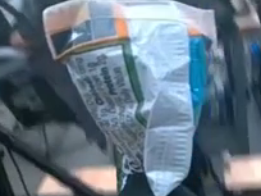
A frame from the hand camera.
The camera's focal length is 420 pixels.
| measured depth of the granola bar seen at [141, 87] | 3.9 inches |
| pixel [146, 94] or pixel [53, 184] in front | pixel [146, 94] |
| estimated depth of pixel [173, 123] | 3.9 inches |
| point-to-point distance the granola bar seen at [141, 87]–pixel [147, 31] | 0.5 inches |
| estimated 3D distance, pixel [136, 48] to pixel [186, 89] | 0.6 inches |
